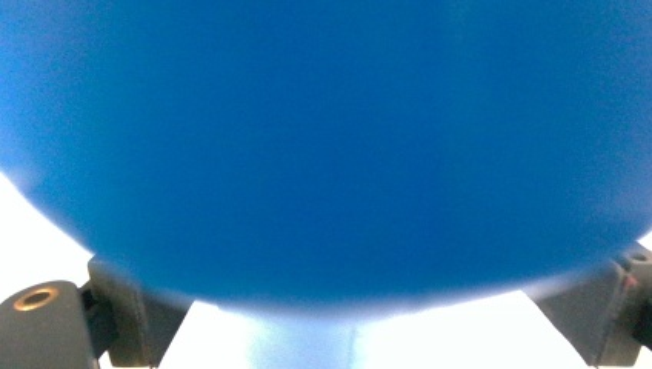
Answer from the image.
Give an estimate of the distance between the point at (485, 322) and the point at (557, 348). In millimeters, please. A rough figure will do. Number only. 30
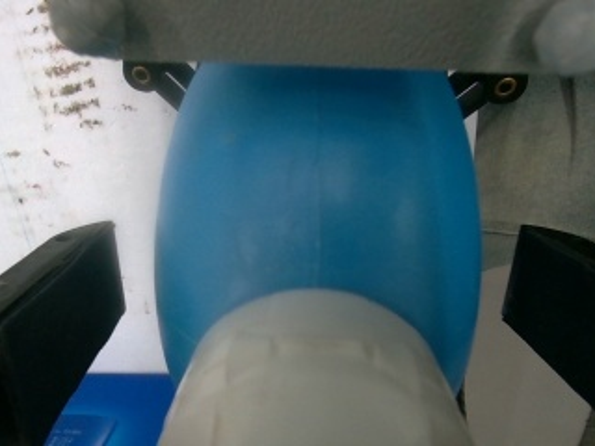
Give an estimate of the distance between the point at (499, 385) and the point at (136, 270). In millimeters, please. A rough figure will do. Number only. 1120
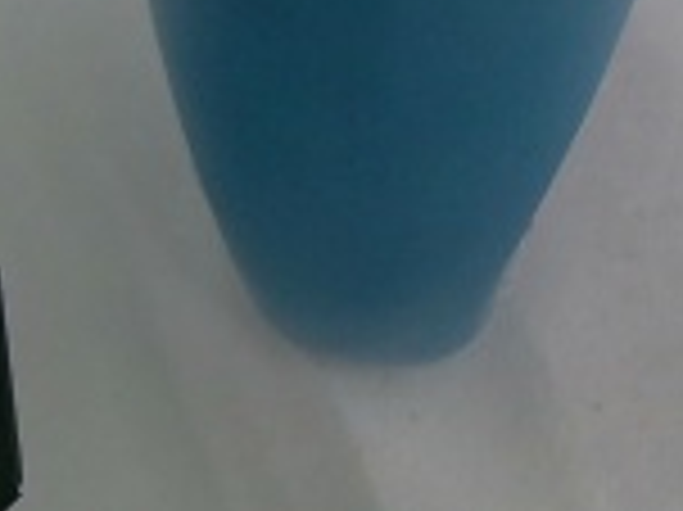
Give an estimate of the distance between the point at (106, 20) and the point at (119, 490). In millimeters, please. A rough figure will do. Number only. 90
